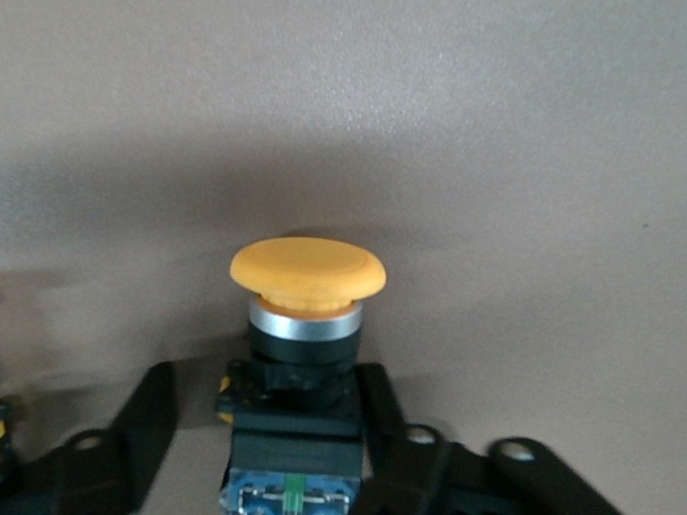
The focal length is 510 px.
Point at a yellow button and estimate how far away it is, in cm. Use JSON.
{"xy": [298, 272], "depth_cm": 13.0}
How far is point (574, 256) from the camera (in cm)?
15.0
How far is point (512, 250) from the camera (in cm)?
15.0
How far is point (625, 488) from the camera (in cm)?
15.9
